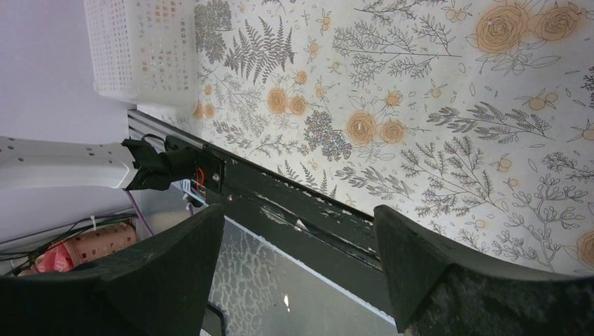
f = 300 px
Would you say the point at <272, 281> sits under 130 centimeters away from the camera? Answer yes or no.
Yes
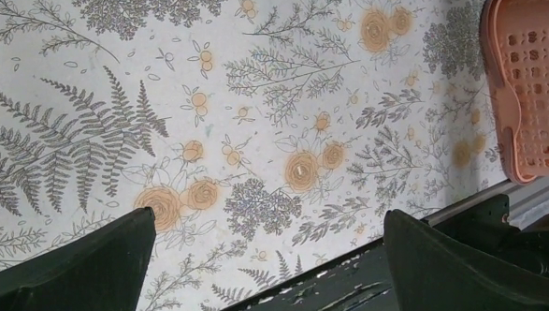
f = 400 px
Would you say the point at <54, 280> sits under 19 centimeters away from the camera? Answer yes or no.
Yes
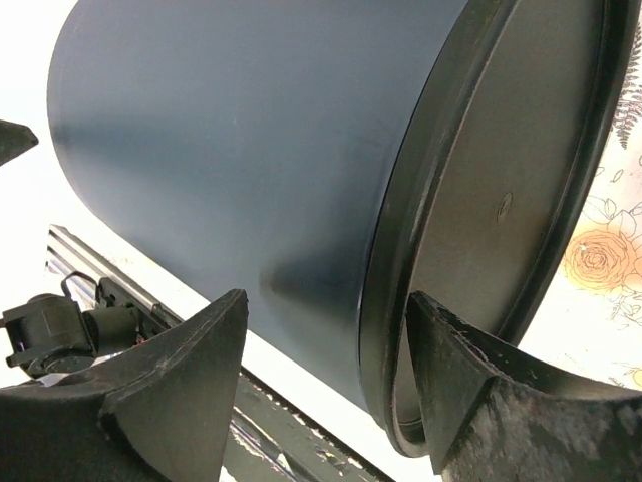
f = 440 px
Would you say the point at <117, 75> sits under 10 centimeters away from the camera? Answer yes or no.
No
